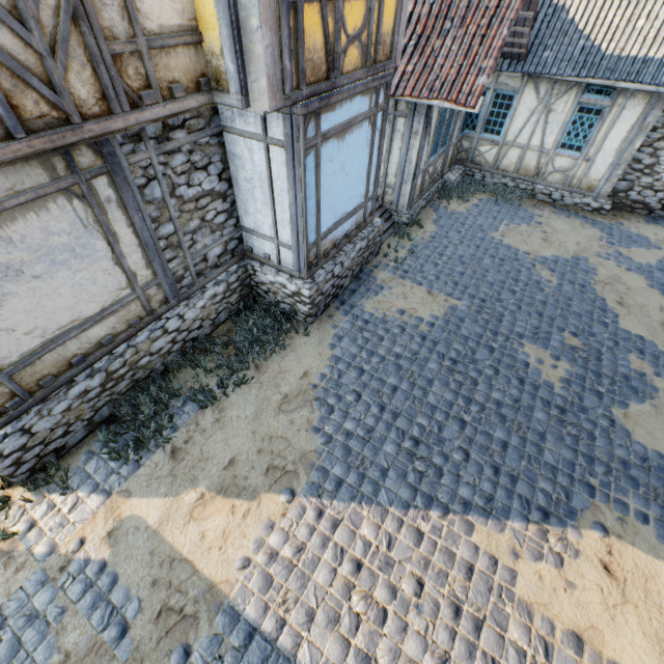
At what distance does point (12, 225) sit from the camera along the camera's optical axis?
3691 mm

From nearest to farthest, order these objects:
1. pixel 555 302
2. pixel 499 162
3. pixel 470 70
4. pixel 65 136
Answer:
pixel 65 136 → pixel 470 70 → pixel 555 302 → pixel 499 162

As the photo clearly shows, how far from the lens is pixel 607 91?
9352 millimetres

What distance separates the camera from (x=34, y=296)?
415 cm

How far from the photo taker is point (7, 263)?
3787 millimetres

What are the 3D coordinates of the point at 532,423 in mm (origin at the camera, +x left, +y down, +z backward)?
(-3501, 1601, -5789)

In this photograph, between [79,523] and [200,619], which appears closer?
[200,619]

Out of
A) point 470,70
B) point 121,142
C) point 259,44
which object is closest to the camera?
point 259,44

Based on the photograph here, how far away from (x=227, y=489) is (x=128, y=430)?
200cm

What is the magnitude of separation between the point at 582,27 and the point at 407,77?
19.4ft

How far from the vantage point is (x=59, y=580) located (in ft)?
13.6

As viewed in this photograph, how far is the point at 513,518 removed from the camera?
4770mm

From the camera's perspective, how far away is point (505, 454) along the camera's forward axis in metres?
5.40

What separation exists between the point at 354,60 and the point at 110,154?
155 inches

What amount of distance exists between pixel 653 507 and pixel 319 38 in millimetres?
8196

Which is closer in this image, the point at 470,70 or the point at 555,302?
the point at 470,70

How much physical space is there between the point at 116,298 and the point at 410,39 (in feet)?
27.7

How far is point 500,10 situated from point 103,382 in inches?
411

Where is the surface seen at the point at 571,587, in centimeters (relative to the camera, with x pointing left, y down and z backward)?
(-306, 327, -424)

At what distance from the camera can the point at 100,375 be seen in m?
5.17

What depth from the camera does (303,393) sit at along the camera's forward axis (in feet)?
19.9

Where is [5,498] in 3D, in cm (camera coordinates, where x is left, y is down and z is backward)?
(457, 233, -465)

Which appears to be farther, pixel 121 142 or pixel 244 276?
pixel 244 276
